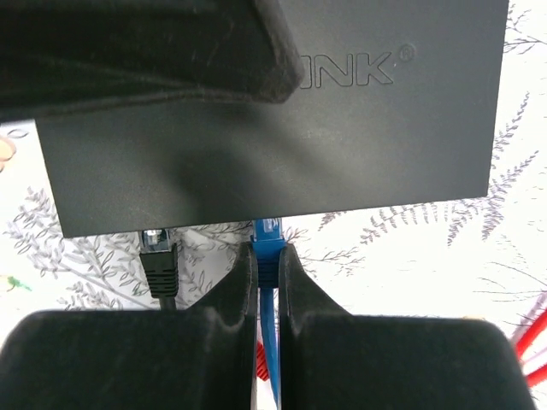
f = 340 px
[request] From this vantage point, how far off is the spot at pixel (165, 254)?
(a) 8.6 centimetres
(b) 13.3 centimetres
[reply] b
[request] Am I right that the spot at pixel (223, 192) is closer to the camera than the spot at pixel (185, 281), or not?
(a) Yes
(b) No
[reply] a
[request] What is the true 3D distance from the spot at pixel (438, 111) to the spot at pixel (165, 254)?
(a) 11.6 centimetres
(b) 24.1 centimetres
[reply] a
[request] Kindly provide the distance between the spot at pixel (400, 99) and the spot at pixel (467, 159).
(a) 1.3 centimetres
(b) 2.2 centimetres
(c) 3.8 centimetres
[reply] c
